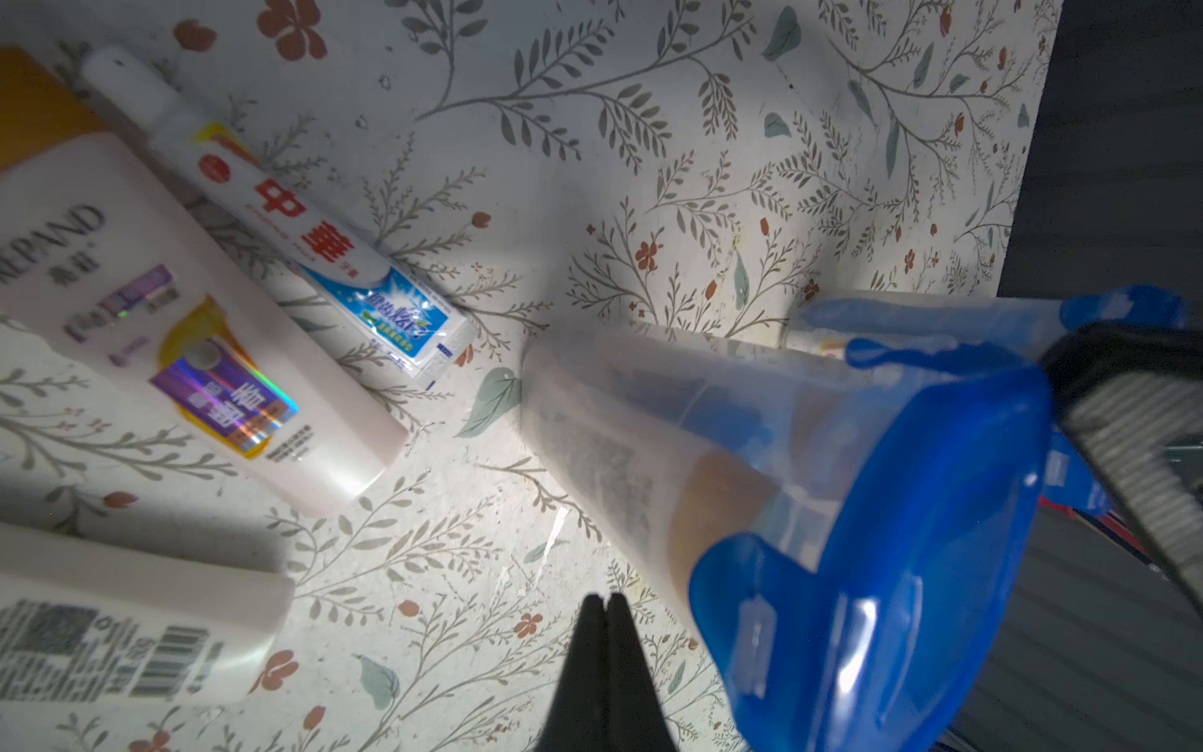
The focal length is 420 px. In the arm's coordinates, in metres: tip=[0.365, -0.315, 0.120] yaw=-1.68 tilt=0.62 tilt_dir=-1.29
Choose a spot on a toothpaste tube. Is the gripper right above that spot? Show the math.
Toothpaste tube: pixel (423, 333)
Spot straight below the gripper: (467, 454)
Gap right in the picture ≈ -0.014 m
Gap up in the picture ≈ 0.050 m
Picture right, in the arm's axes = (cos(yaw), sin(yaw)) = (cos(-1.68), sin(-1.68)) = (-0.109, -0.994)
Picture up, in the arm's axes = (-sin(yaw), cos(yaw)) = (0.994, -0.109)
Move = gap right × picture right + gap up × picture up = -0.014 × (-0.109, -0.994) + 0.050 × (0.994, -0.109) = (0.051, 0.008) m
Goal = tip + move = (0.365, -0.315) + (0.051, 0.008) = (0.416, -0.307) m
Length of the move = √(0.051² + 0.008²) = 0.052 m
Lined up (within 0.02 m)? 0.052 ≥ 0.02, so no
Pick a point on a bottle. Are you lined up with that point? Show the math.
Bottle: pixel (123, 625)
Spot straight below the gripper: (467, 454)
Gap right in the picture ≈ -0.097 m
Gap up in the picture ≈ -0.013 m
Picture right, in the arm's axes = (cos(yaw), sin(yaw)) = (cos(-1.68), sin(-1.68)) = (-0.109, -0.994)
Picture up, in the arm's axes = (-sin(yaw), cos(yaw)) = (0.994, -0.109)
Move = gap right × picture right + gap up × picture up = -0.097 × (-0.109, -0.994) + (-0.013) × (0.994, -0.109) = (-0.002, 0.098) m
Goal = tip + move = (0.365, -0.315) + (-0.002, 0.098) = (0.363, -0.217) m
Length of the move = √((-0.002)² + 0.098²) = 0.098 m
Lined up (within 0.02 m)? 0.098 ≥ 0.02, so no
